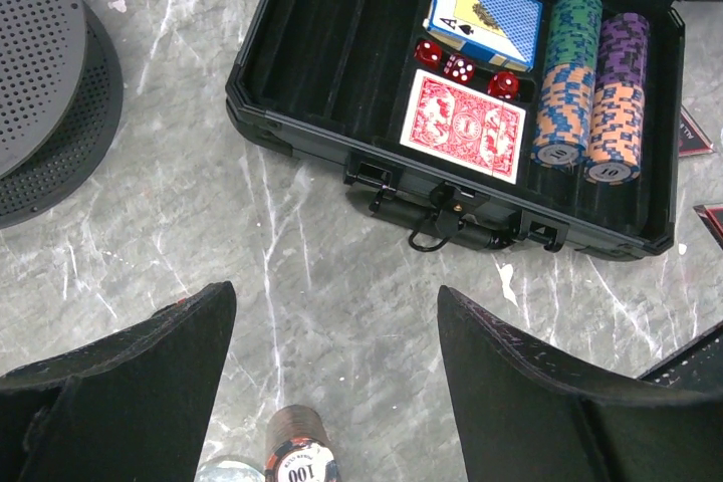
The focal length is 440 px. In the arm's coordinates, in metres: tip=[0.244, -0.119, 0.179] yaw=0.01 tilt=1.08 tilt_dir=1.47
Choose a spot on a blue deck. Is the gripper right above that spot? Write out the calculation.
Blue deck: pixel (485, 24)
Going straight down, the gripper lands at: (296, 309)
Error right in the image ≈ 0.135 m
Error up in the image ≈ 0.218 m
Image right, in the arm's axes = (cos(yaw), sin(yaw)) = (cos(0.01), sin(0.01)) = (1.000, 0.010)
Image up, in the arm's axes = (-sin(yaw), cos(yaw)) = (-0.010, 1.000)
Move = error right × image right + error up × image up = 0.135 × (1.000, 0.010) + 0.218 × (-0.010, 1.000) = (0.133, 0.219) m
Goal = tip + move = (0.244, -0.119) + (0.133, 0.219) = (0.377, 0.100) m
Length of the move = √(0.133² + 0.219²) = 0.256 m
Lined up (within 0.02 m)? 0.256 ≥ 0.02, so no
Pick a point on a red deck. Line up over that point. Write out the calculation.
Red deck: pixel (463, 127)
Going straight down, the gripper lands at: (296, 309)
Error right in the image ≈ 0.112 m
Error up in the image ≈ 0.130 m
Image right, in the arm's axes = (cos(yaw), sin(yaw)) = (cos(0.01), sin(0.01)) = (1.000, 0.010)
Image up, in the arm's axes = (-sin(yaw), cos(yaw)) = (-0.010, 1.000)
Move = error right × image right + error up × image up = 0.112 × (1.000, 0.010) + 0.130 × (-0.010, 1.000) = (0.111, 0.131) m
Goal = tip + move = (0.244, -0.119) + (0.111, 0.131) = (0.355, 0.012) m
Length of the move = √(0.111² + 0.131²) = 0.172 m
Lined up to begin with (within 0.02 m)? 0.172 ≥ 0.02, so no
